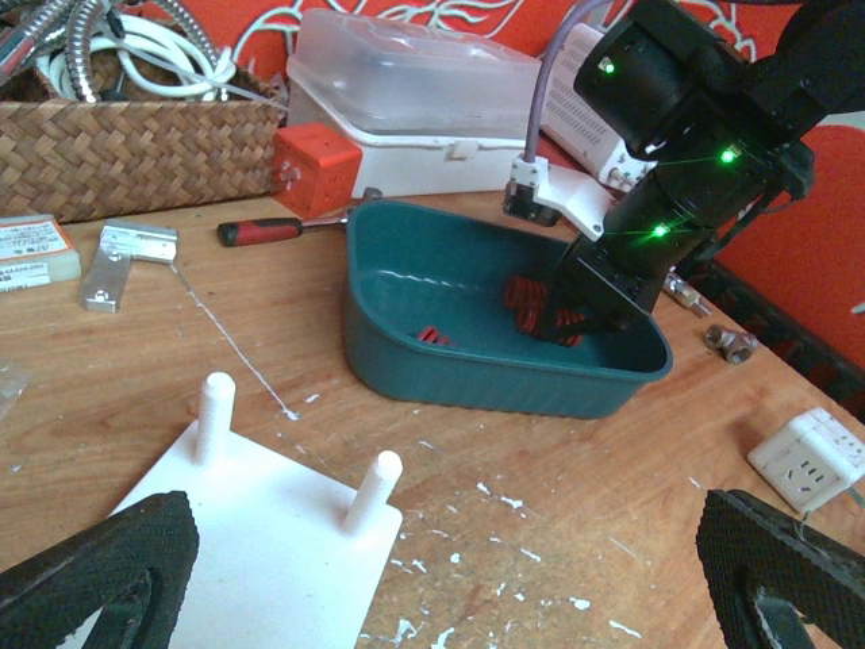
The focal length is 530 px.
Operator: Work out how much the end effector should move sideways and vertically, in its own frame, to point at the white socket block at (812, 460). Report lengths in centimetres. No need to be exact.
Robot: 27 centimetres to the right; 18 centimetres down
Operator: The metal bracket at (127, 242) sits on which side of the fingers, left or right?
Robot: Left
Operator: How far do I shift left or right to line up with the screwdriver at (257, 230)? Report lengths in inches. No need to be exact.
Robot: 6 inches to the left
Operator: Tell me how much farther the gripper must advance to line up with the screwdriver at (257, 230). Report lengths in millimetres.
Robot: 328 millimetres
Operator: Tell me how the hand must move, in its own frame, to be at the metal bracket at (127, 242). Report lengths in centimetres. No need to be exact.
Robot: 22 centimetres to the left; 3 centimetres down; 27 centimetres forward
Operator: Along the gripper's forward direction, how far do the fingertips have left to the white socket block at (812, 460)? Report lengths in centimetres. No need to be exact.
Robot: 24 centimetres
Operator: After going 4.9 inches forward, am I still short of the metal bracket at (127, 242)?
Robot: Yes
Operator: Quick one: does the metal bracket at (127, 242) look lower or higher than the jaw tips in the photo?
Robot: Higher
